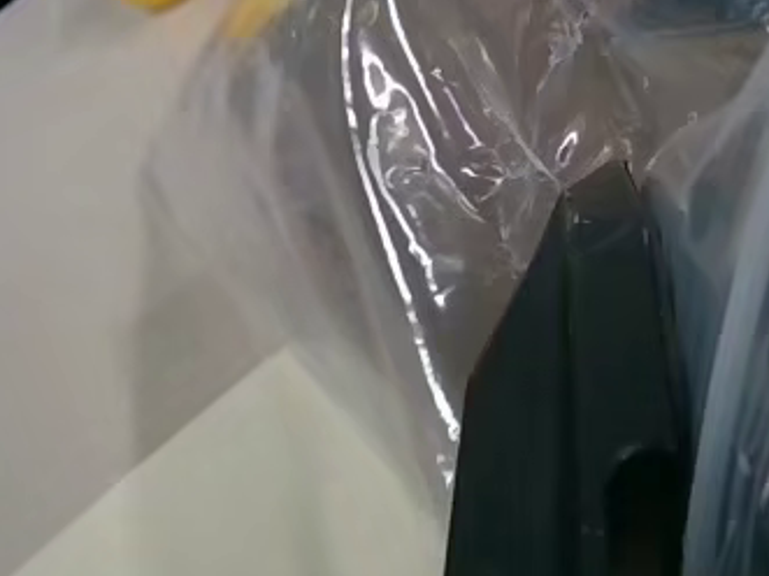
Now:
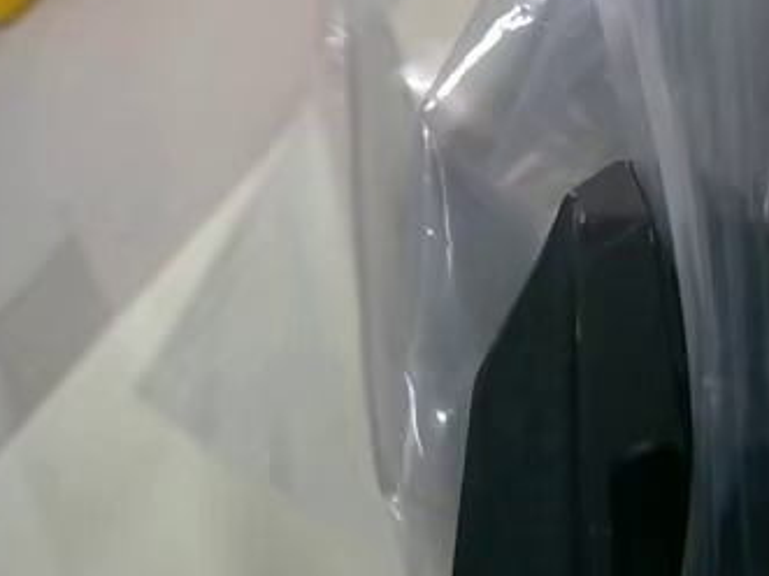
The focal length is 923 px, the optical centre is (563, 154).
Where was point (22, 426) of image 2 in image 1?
[154, 453]
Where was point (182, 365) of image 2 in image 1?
[332, 436]
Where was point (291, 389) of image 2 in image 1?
hidden
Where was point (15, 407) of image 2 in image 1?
[147, 430]
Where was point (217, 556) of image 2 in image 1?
out of view
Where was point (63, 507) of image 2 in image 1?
[194, 554]
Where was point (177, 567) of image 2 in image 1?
out of view
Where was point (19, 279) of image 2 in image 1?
[160, 293]
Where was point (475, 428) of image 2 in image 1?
on the gripper
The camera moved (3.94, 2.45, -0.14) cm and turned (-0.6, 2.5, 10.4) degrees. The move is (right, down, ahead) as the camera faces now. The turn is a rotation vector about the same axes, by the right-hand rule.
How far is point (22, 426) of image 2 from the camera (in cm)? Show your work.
Same point in image 1: (154, 453)
Lens distortion: small
Without the rotation = (154, 453) rotated by (0.6, -2.5, -10.4) degrees = (168, 522)
Shift in x = 168 - 22 = 146 px
Pixels from centre = 168 - 563 = -395 px
Depth = (focal length · move right - pixels from centre · move ahead) / shift = (923 · 3.94 - (-395) · (-0.14)) / 146 = (3636.62 - 55.3) / 146 = 3581.32 / 146 = 24.5 cm
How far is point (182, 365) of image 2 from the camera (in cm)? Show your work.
Same point in image 1: (332, 436)
Lens distortion: small
Without the rotation = (332, 436) rotated by (0.6, -2.5, -10.4) degrees = (344, 469)
Shift in x = 344 - 182 = 162 px
Pixels from centre = 344 - 563 = -219 px
Depth = (focal length · move right - pixels from centre · move ahead) / shift = (923 · 3.94 - (-219) · (-0.14)) / 162 = (3636.62 - 30.66) / 162 = 3605.96 / 162 = 22.3 cm
